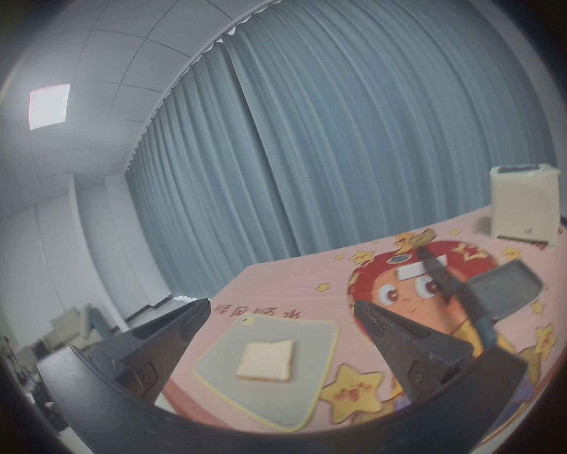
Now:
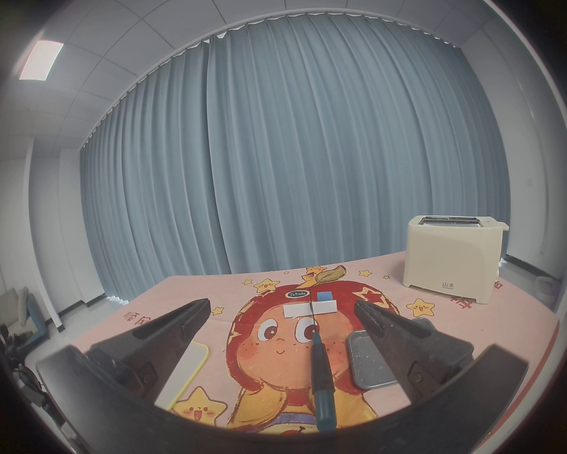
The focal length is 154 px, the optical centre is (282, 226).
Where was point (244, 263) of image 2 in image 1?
[312, 245]
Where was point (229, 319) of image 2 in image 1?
[341, 292]
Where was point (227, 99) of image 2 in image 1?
[263, 88]
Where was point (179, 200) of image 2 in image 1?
[238, 195]
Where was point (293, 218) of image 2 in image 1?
[358, 192]
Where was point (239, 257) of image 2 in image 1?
[307, 239]
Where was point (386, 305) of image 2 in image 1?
[484, 255]
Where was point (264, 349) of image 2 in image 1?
[394, 311]
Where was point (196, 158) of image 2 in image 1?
[248, 151]
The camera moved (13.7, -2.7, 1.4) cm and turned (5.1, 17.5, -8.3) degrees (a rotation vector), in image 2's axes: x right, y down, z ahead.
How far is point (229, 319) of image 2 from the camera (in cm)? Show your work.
Match in image 1: (341, 292)
Lens distortion: too large to triangulate
Depth by eye ≈ 32.4 cm
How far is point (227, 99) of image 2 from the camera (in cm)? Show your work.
Match in image 1: (263, 88)
Lens distortion: too large to triangulate
Depth by eye ≈ 91.0 cm
